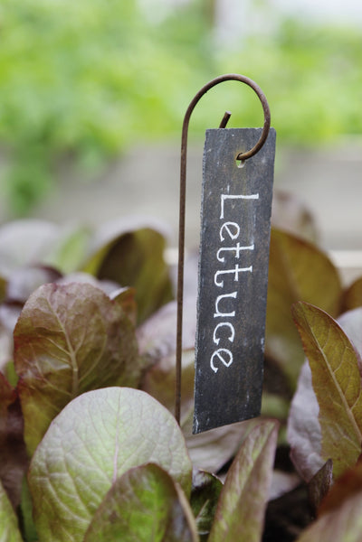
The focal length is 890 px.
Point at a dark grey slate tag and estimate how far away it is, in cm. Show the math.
Location: (232, 277)
Edge pixels: (223, 424), (240, 128)
Span in the image = sqrt((240 - 223)^2 + (424 - 128)^2) = 296 px
Actual span ≈ 14.8 cm
Depth = focal length * actual span / span in the image = 890 * 14.8 / 296 = 44.5 cm
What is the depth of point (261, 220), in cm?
44.9
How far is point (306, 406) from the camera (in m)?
0.50
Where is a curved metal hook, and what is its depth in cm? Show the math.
Location: (183, 203)
Edge pixels: (177, 420), (232, 73)
Span in the image = sqrt((232 - 177)^2 + (420 - 73)^2) = 351 px
Actual span ≈ 16.7 cm
Depth = focal length * actual span / span in the image = 890 * 16.7 / 351 = 42.3 cm
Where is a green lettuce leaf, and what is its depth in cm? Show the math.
Location: (100, 456)
Edge pixels: (34, 509), (163, 407)
Span in the image = sqrt((163 - 34)^2 + (509 - 407)^2) = 164 px
Actual span ≈ 7.6 cm
Depth = focal length * actual span / span in the image = 890 * 7.6 / 164 = 41.2 cm
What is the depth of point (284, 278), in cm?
57.4
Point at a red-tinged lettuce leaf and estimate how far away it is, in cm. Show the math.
Location: (70, 351)
Edge pixels: (26, 443), (104, 294)
Span in the image = sqrt((104 - 26)^2 + (443 - 294)^2) = 168 px
Actual span ≈ 8.7 cm
Depth = focal length * actual span / span in the image = 890 * 8.7 / 168 = 46.1 cm
